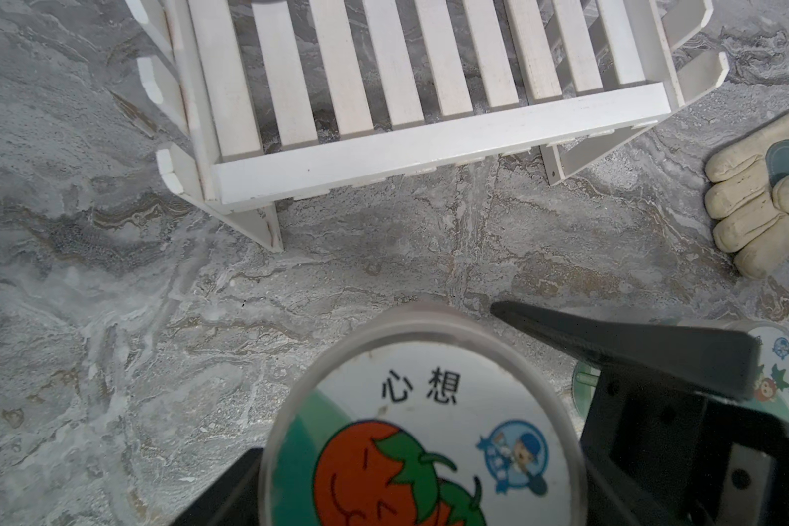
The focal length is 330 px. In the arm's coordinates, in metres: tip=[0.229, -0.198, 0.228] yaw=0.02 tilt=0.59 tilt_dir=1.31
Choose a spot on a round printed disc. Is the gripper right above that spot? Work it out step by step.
Round printed disc: at (778, 356)
Spot straight below the gripper: (422, 468)
Gap right in the picture ≈ 0.325 m
Gap up in the picture ≈ 0.006 m
Picture right, in the arm's axes = (cos(yaw), sin(yaw)) = (cos(0.02), sin(0.02)) = (1.000, 0.020)
Picture up, in the arm's axes = (-sin(yaw), cos(yaw)) = (-0.020, 1.000)
Move = gap right * picture right + gap up * picture up = 0.325 * (1.000, 0.020) + 0.006 * (-0.020, 1.000) = (0.325, 0.013) m
Goal = tip + move = (0.229, -0.198) + (0.325, 0.013) = (0.554, -0.185) m
Length of the move = sqrt(0.325^2 + 0.013^2) = 0.325 m
Lined up (within 0.02 m)? 0.325 >= 0.02, so no
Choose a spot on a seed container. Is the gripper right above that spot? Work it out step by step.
Seed container: at (423, 454)
Spot straight below the gripper: (422, 468)
Gap right in the picture ≈ -0.003 m
Gap up in the picture ≈ 0.010 m
Picture right, in the arm's axes = (cos(yaw), sin(yaw)) = (cos(0.02), sin(0.02)) = (1.000, 0.020)
Picture up, in the arm's axes = (-sin(yaw), cos(yaw)) = (-0.020, 1.000)
Move = gap right * picture right + gap up * picture up = -0.003 * (1.000, 0.020) + 0.010 * (-0.020, 1.000) = (-0.003, 0.010) m
Goal = tip + move = (0.229, -0.198) + (-0.003, 0.010) = (0.226, -0.188) m
Length of the move = sqrt((-0.003)^2 + 0.010^2) = 0.010 m
Lined up (within 0.02 m)? 0.010 < 0.02, so yes
